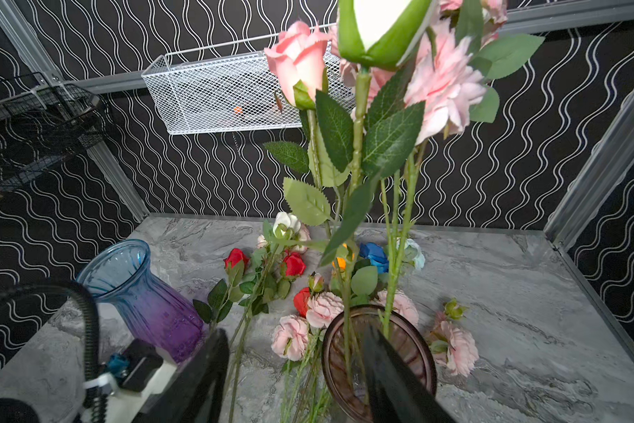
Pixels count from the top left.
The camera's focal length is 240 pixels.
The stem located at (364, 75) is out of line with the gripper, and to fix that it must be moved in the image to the left.
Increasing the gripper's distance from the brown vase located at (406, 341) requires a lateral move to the left.
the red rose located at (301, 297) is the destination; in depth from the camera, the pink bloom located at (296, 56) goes farther
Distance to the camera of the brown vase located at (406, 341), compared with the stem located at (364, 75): farther.
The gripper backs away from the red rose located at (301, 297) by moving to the left.
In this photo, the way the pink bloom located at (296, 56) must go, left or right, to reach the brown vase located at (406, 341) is right.
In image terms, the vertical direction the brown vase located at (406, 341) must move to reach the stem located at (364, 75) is up.
